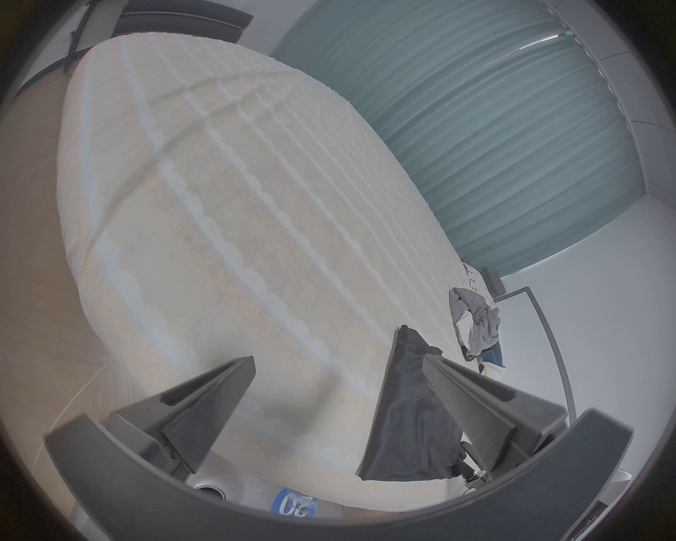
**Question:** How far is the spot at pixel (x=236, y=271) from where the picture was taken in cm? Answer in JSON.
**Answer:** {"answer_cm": 13.6}

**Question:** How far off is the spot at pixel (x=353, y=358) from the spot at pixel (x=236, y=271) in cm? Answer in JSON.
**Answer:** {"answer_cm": 14.5}

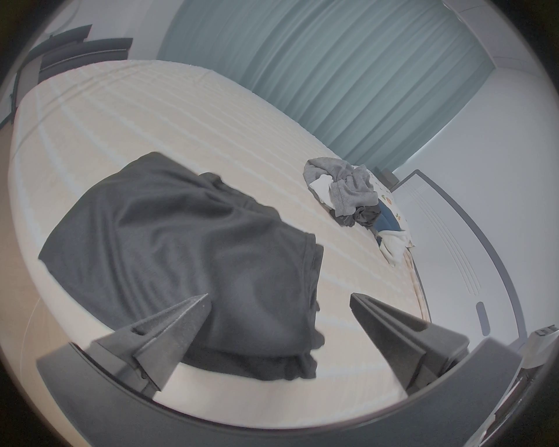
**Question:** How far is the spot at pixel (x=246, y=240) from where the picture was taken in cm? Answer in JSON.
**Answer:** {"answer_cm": 17.0}

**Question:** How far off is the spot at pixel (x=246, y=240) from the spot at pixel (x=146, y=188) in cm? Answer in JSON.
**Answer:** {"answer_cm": 12.2}

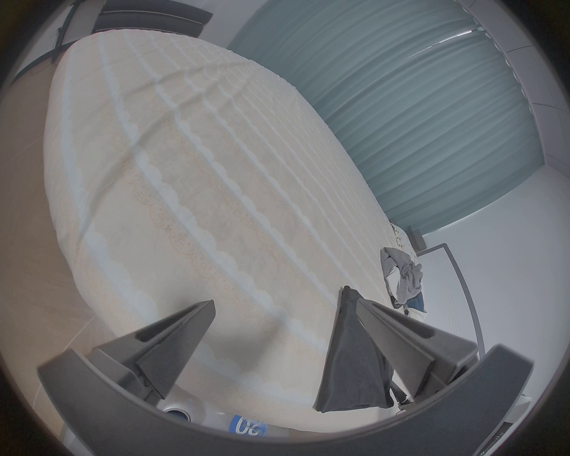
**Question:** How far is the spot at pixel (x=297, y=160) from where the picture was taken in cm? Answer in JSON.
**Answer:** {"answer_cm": 35.2}

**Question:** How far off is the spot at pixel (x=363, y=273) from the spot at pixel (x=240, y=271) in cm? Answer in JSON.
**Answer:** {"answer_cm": 33.8}

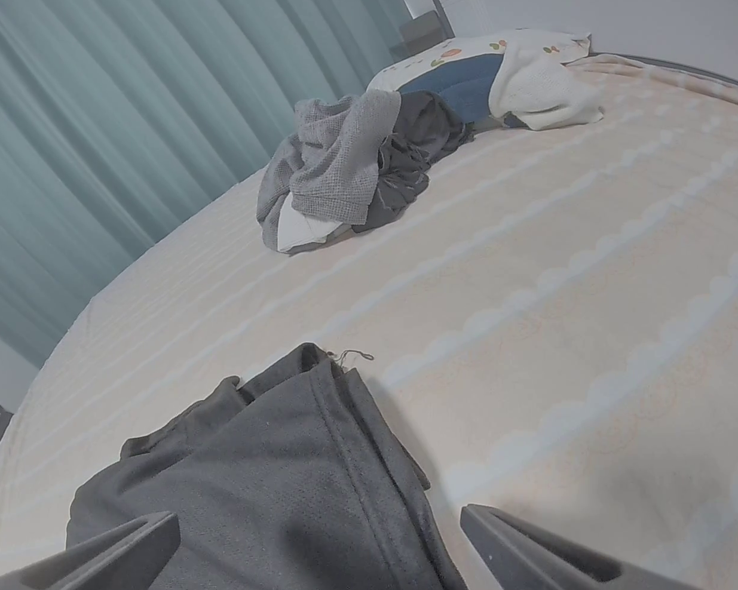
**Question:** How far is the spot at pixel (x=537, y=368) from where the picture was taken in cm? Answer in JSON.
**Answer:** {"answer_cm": 15.4}

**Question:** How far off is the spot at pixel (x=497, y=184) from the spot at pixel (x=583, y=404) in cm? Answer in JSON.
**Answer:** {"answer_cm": 24.3}

